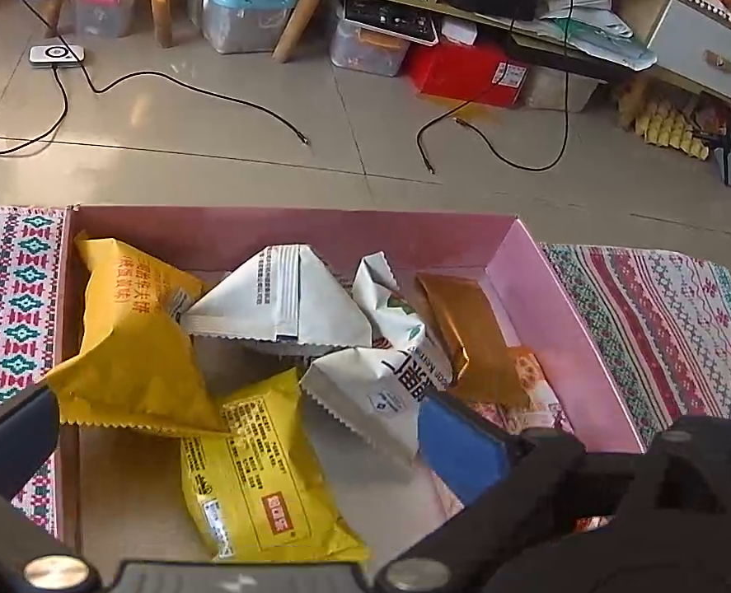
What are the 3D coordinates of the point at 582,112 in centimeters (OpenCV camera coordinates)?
(54.6, -43.1, 139.2)

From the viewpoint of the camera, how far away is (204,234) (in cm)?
29.1

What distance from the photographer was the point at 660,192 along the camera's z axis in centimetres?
130.6

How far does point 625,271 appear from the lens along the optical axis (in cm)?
44.4

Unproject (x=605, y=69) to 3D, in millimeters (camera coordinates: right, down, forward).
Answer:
(553, -482, 1227)

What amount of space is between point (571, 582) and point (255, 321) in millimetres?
197

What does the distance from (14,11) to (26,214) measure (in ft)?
3.171

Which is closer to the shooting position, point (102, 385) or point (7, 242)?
point (102, 385)

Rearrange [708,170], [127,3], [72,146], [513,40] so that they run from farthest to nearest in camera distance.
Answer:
[708,170], [513,40], [127,3], [72,146]

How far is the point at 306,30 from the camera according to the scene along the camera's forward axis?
1146 millimetres

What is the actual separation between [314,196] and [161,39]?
0.450 meters

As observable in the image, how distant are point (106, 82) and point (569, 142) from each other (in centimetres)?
95.9

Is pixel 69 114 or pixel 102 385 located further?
pixel 69 114

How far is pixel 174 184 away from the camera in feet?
2.703

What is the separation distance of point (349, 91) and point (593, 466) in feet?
3.615

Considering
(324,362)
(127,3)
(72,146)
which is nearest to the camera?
(324,362)

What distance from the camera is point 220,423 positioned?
0.220 m

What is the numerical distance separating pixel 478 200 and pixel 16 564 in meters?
1.012

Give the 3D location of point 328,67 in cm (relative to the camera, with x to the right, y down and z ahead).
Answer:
(-6.2, -44.5, 114.3)

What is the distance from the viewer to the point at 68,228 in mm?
245

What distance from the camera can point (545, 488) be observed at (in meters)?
0.084

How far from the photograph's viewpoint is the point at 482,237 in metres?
0.358

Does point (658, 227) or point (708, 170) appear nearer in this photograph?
point (658, 227)
